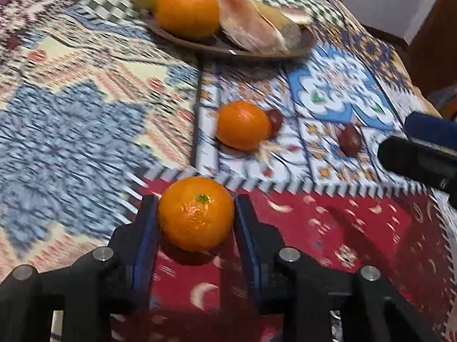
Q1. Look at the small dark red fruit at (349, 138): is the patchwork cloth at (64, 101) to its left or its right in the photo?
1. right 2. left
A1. 2. left

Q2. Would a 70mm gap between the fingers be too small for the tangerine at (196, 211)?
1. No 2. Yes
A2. 1. No

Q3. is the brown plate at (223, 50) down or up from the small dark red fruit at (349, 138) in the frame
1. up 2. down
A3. 1. up

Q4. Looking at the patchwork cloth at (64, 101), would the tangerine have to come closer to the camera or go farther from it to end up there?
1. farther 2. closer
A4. 1. farther

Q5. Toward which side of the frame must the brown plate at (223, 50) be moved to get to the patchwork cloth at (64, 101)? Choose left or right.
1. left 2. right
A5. 1. left

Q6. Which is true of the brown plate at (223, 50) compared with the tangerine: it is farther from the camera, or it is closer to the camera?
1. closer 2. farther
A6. 2. farther

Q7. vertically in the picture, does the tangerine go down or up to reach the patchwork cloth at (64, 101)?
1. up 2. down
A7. 1. up

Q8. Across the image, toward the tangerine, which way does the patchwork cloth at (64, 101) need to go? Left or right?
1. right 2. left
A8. 1. right

